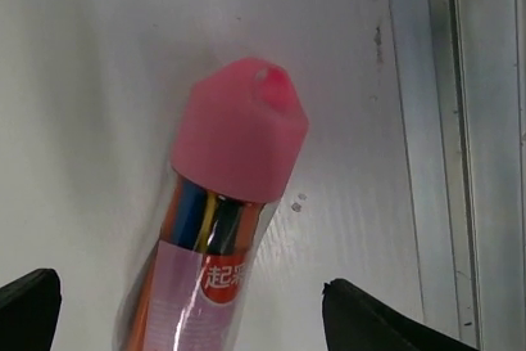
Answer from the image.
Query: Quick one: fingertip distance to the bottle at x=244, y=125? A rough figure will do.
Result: Around 2 in to the bottle at x=244, y=125.
